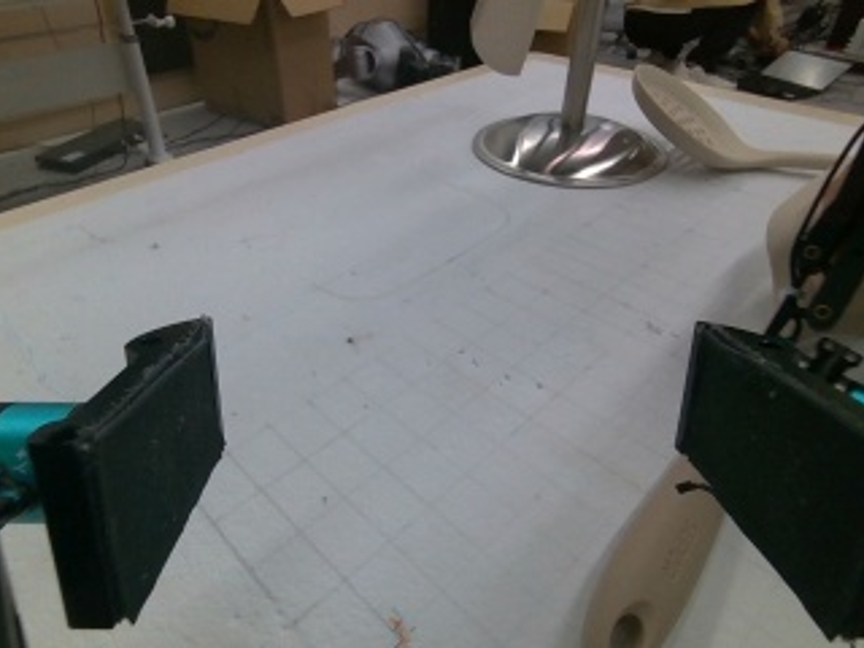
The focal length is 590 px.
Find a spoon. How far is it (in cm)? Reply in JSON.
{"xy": [711, 128], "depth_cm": 43.5}
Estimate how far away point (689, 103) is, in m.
0.444
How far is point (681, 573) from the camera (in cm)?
18.0
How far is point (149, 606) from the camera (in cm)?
18.0
